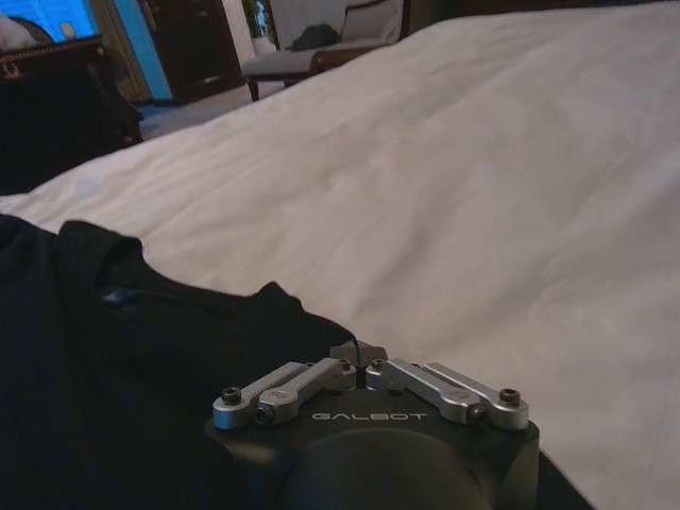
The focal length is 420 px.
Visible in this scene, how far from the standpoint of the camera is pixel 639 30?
69.6 centimetres

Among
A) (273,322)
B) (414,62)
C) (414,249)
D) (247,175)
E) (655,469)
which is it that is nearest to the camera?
(655,469)

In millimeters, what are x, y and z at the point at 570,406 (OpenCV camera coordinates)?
(105, 67, 185)

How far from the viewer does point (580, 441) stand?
6.75 inches

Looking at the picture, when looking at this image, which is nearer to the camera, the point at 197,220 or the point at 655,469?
the point at 655,469

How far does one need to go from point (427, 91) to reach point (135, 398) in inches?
21.58

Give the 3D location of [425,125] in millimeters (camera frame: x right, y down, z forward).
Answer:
(106, -156, 492)

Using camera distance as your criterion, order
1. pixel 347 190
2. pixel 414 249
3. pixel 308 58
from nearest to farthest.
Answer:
1. pixel 414 249
2. pixel 347 190
3. pixel 308 58

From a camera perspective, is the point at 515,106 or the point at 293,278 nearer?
the point at 293,278

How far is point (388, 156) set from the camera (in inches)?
16.98

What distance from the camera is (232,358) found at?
0.766 feet

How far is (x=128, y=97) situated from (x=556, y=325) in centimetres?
534.4

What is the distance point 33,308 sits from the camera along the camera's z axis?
0.29 metres

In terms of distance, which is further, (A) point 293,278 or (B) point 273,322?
(A) point 293,278

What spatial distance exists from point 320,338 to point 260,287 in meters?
0.08

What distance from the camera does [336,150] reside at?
18.59 inches

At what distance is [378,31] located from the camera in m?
3.30

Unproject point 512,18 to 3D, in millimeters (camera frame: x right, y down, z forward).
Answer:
(451, -611, 1053)

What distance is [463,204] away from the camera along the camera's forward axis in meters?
0.33

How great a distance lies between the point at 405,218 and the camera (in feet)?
1.08

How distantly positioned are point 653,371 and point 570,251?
0.307ft

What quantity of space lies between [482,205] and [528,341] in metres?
0.14

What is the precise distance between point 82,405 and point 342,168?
0.997 ft
